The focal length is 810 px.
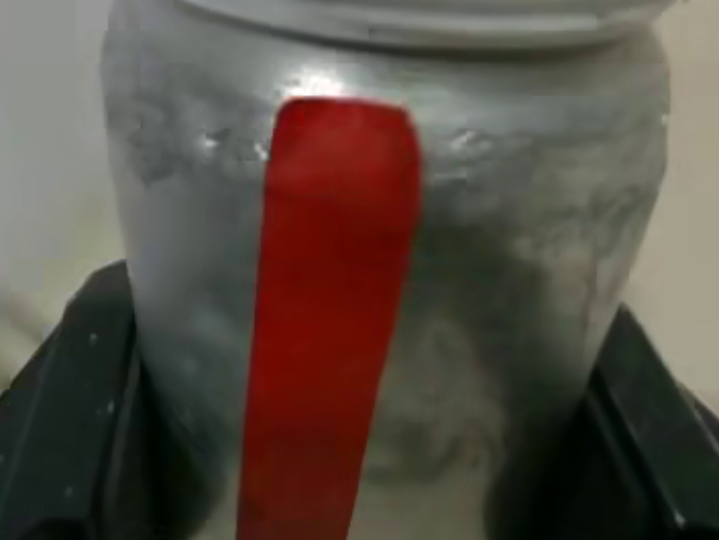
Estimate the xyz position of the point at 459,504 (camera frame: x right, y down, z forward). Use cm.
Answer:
(0.8, 1.9, 6.9)

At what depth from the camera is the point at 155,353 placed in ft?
0.214

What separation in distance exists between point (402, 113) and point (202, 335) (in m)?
0.022

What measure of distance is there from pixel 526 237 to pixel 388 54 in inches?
0.62

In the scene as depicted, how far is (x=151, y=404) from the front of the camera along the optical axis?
0.070 meters

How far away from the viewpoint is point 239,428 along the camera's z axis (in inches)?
2.48

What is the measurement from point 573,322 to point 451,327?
0.42 inches

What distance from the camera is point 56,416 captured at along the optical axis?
62 mm

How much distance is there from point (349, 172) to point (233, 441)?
0.024 m

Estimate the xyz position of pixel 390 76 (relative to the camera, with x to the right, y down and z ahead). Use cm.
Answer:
(0.2, -1.3, 5.4)

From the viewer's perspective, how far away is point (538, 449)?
0.070 m

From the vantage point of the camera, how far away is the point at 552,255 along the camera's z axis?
0.192 ft

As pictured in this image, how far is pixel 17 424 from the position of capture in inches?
2.43

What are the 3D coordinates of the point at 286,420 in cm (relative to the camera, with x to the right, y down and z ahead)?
(-0.6, 1.1, 6.1)

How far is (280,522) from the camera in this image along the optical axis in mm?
67

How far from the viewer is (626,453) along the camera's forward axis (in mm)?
67
